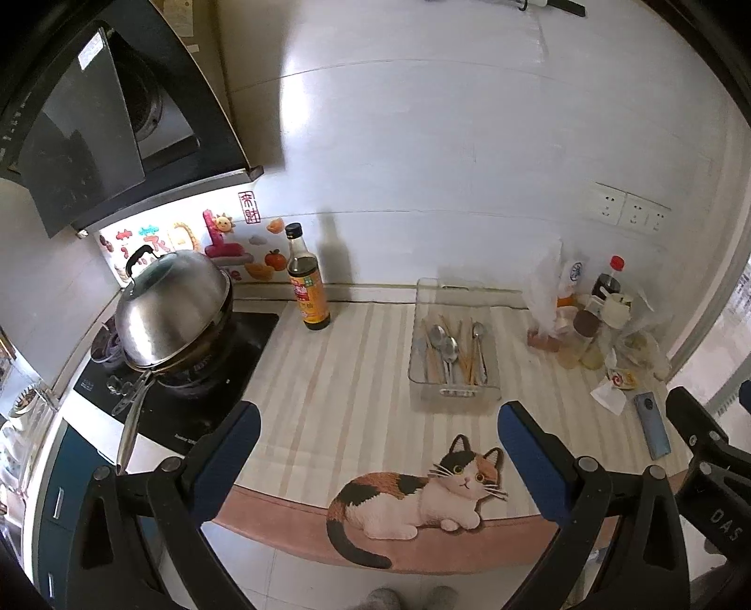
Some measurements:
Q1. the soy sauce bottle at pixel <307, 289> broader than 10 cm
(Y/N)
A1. N

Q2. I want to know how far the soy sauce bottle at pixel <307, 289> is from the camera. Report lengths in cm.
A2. 55.2

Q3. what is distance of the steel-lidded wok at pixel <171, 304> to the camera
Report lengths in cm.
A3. 40.6

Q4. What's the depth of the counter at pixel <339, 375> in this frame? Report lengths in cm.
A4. 54.4

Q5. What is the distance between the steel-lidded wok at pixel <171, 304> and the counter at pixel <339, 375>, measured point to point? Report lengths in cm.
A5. 34.4

